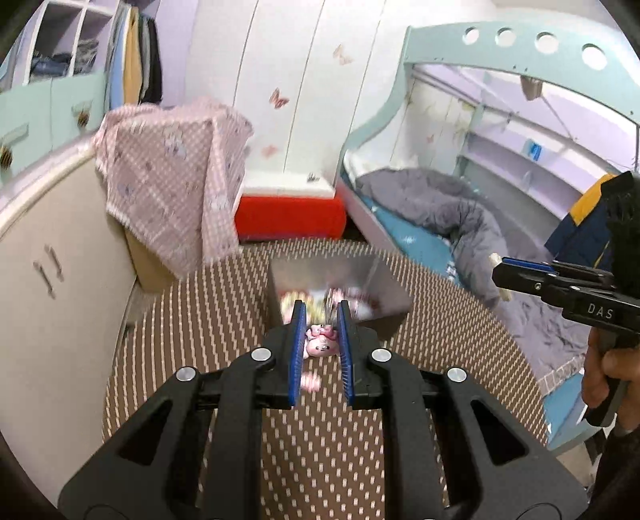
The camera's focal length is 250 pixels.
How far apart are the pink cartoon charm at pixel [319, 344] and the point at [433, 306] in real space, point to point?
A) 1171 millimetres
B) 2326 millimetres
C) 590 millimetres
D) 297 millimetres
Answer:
D
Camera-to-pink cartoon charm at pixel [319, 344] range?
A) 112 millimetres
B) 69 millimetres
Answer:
A
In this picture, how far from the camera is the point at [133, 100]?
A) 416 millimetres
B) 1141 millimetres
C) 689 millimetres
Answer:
C
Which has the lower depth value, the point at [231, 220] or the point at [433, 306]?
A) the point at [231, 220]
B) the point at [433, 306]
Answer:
B
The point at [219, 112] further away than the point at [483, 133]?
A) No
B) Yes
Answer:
A
